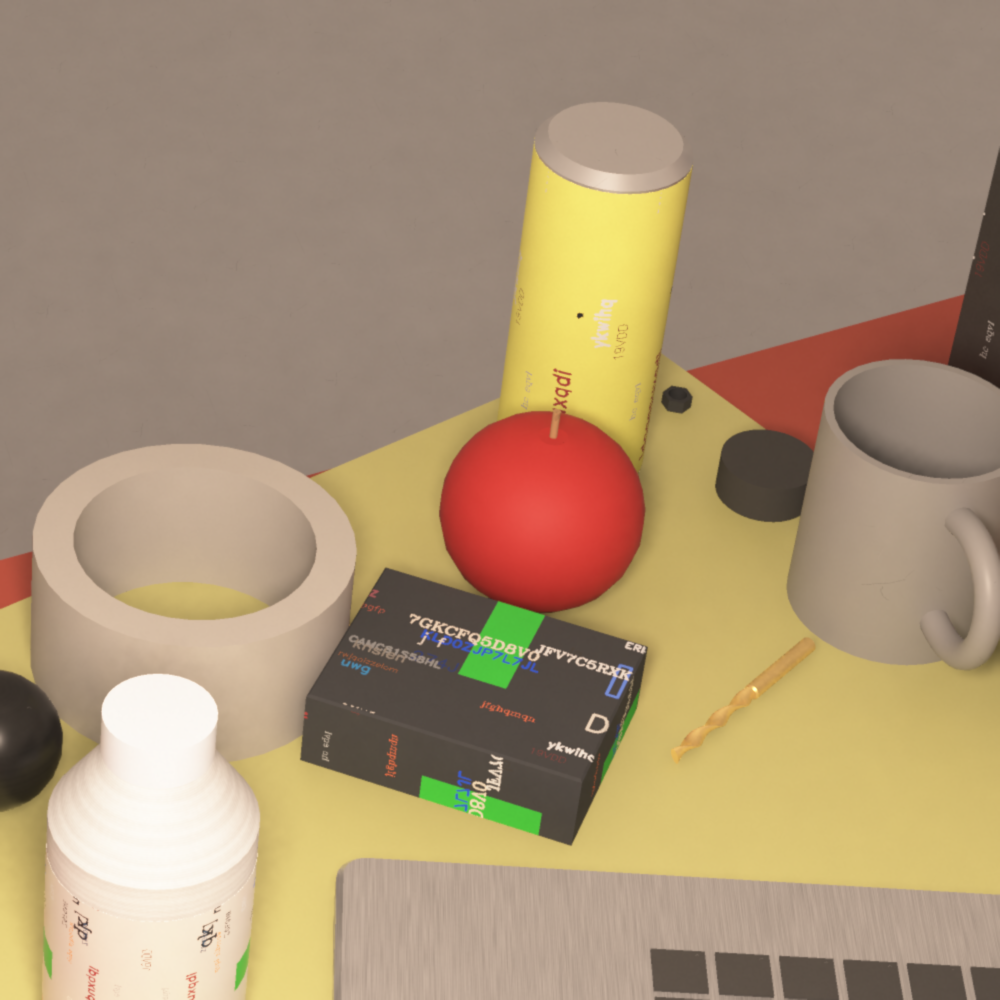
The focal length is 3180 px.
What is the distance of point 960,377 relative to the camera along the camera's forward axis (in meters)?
1.06

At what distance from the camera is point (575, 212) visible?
1037 millimetres

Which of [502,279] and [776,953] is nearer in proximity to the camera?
[776,953]

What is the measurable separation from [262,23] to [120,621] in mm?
2197

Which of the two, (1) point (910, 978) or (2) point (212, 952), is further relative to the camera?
(1) point (910, 978)

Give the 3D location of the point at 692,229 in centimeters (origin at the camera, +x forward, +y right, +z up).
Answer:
(288.6, 17.5, 24.6)

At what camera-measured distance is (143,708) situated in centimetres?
82.5

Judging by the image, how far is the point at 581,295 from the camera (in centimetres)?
105.4

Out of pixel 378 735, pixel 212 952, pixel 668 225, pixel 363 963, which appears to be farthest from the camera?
pixel 668 225

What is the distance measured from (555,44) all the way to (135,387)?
72.2 cm

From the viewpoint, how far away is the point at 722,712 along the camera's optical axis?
1.02 metres

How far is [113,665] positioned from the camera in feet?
3.17

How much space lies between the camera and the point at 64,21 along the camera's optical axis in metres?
3.06

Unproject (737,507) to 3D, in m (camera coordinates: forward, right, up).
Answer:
(1.113, 0.083, -0.003)

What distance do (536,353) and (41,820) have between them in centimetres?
24.1

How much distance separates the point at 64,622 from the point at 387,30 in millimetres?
2199

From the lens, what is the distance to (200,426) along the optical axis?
2573 millimetres
